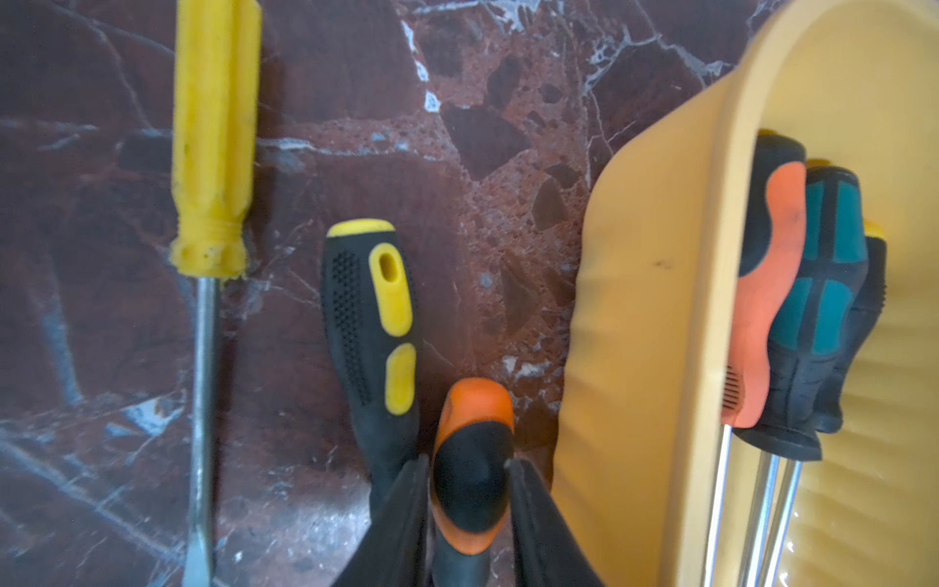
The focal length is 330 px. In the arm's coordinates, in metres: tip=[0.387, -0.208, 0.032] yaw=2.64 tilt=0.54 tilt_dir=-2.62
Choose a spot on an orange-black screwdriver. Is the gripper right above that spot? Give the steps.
Orange-black screwdriver: at (475, 407)
Where the gripper would land: (467, 477)
Gap right in the picture ≈ 0.002 m
Gap up in the picture ≈ 0.018 m
Picture right, in the arm's axes = (cos(yaw), sin(yaw)) = (cos(2.64), sin(2.64)) = (-0.877, 0.481)
Picture up, in the arm's axes = (-sin(yaw), cos(yaw)) = (-0.481, -0.877)
Move = gap right · picture right + gap up · picture up = 0.002 · (-0.877, 0.481) + 0.018 · (-0.481, -0.877) = (-0.010, -0.015) m
Goal = tip + move = (0.387, -0.208) + (-0.010, -0.015) = (0.377, -0.223) m
Distance to move = √((-0.010)² + (-0.015)²) = 0.018 m
Lined up (within 0.02 m)? 0.018 < 0.02, so yes
